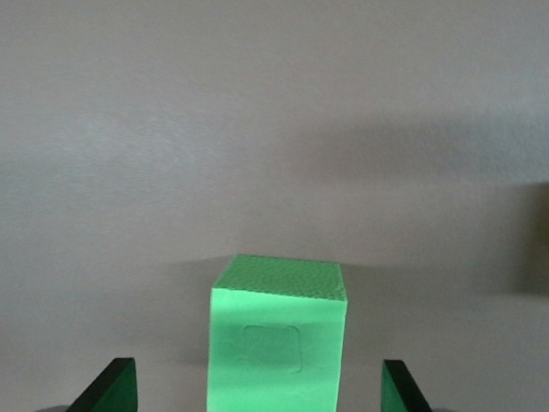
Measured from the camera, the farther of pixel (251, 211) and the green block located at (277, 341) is pixel (251, 211).
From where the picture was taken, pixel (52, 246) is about 250 mm away.
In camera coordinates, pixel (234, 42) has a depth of 228 mm.
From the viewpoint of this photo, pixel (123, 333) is 254 mm away.
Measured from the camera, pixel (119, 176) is 242 mm away.
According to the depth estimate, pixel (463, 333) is 238 mm from the camera.
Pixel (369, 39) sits 222 mm from the camera.
